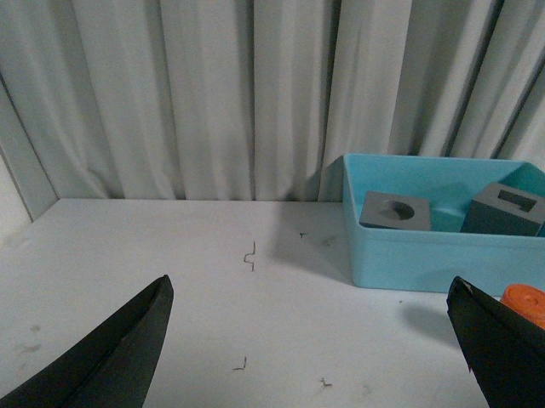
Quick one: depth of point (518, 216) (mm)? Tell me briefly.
In camera coordinates, point (518, 216) has a depth of 465 millimeters.
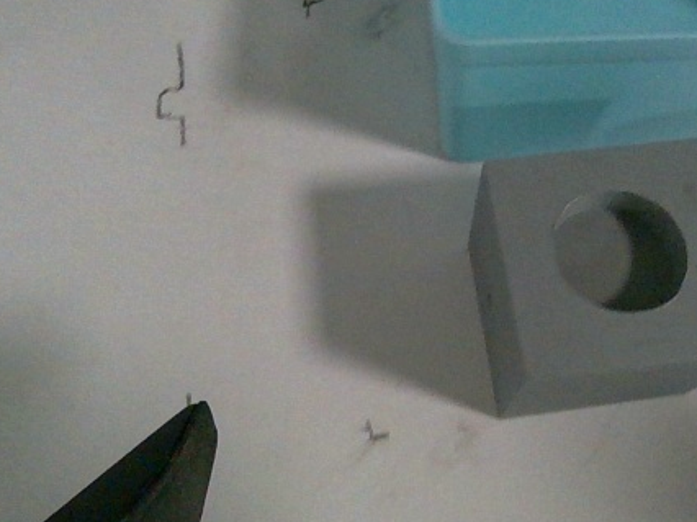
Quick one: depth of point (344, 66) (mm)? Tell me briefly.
In camera coordinates, point (344, 66) has a depth of 382 millimeters.
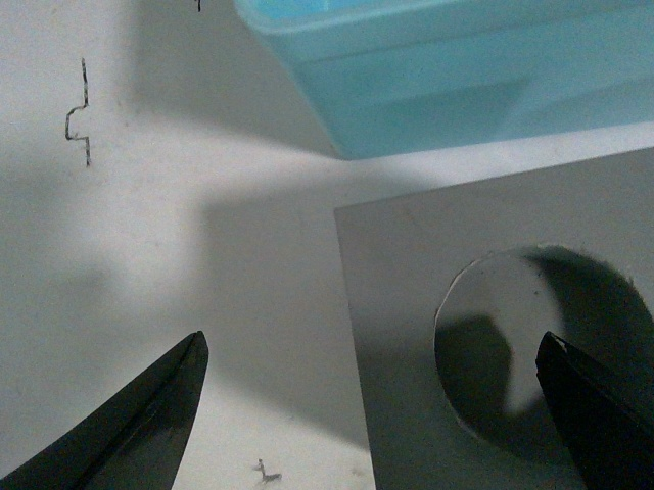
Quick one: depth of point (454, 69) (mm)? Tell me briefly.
In camera coordinates, point (454, 69) has a depth of 122 millimeters.
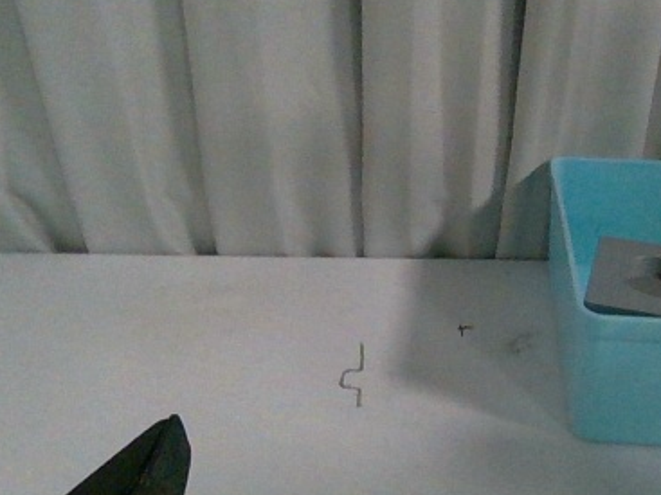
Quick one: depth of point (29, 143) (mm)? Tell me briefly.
In camera coordinates, point (29, 143) has a depth of 632 millimeters.
